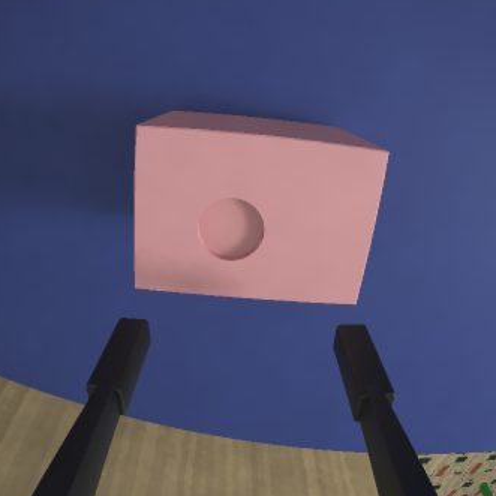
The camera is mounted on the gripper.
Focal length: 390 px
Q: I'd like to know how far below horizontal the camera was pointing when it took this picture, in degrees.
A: 67°
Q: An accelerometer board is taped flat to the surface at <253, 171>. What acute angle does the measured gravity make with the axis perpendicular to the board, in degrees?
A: 0°
